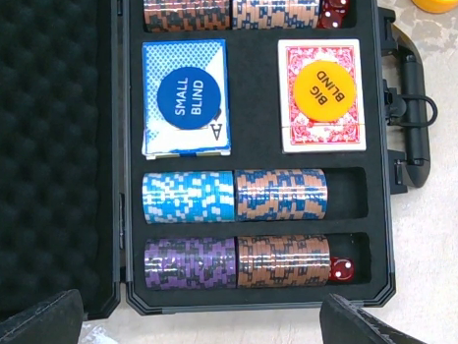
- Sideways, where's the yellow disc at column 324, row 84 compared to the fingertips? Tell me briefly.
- Something like 8.8 cm right.
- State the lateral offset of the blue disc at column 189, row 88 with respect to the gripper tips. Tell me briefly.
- About 1.8 cm left, I think.
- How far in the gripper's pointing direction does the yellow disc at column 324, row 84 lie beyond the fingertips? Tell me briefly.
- About 22.5 cm along the axis.
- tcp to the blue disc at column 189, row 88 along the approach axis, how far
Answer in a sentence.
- The blue disc at column 189, row 88 is 21.7 cm ahead.
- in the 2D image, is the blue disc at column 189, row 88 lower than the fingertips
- No.
